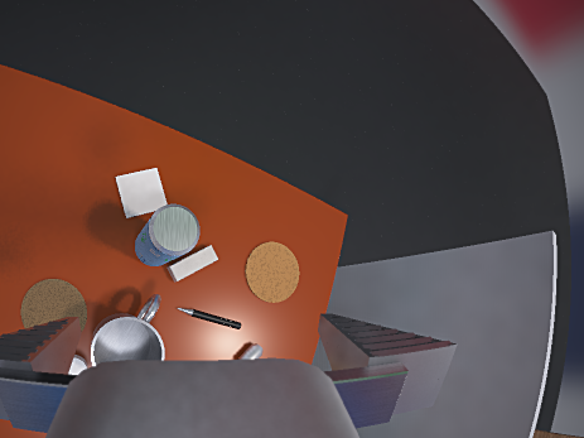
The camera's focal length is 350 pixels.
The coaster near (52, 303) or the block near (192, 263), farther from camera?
Probably the block.
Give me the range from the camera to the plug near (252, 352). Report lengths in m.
Roughly 0.466 m.
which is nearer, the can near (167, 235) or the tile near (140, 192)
The can.
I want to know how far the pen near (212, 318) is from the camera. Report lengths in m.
Close to 0.456 m.
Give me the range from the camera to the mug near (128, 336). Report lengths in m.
Roughly 0.397 m from the viewpoint.
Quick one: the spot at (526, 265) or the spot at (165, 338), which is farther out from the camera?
The spot at (526, 265).
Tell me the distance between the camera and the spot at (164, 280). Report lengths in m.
It's about 0.442 m away.
